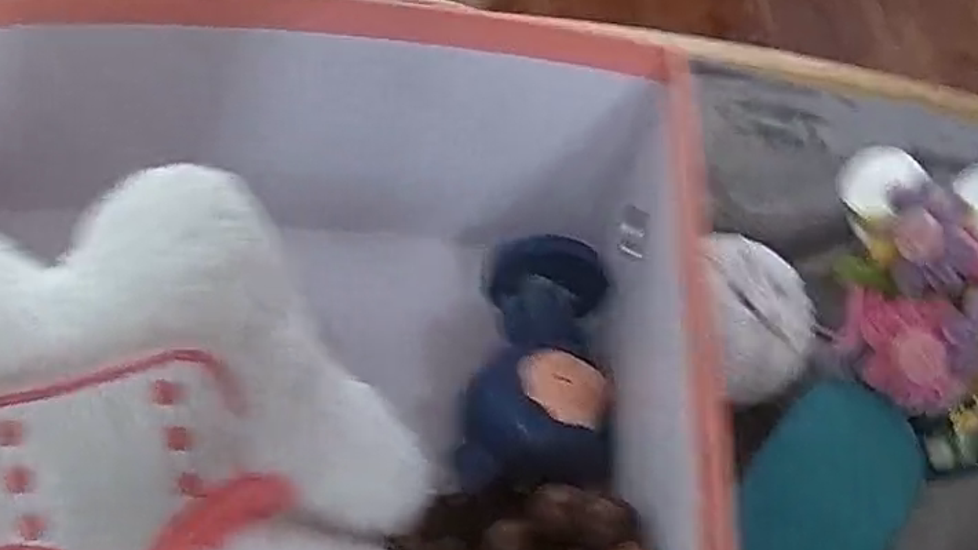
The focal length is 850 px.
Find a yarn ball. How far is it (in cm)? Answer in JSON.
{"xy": [759, 316], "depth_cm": 32.4}
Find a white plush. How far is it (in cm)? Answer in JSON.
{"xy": [105, 506], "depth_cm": 16.3}
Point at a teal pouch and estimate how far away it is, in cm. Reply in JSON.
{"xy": [812, 525], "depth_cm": 29.9}
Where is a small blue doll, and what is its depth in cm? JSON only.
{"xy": [536, 388], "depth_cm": 29.8}
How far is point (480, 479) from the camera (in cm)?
29.0
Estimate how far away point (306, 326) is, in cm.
21.2
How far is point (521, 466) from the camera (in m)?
0.29
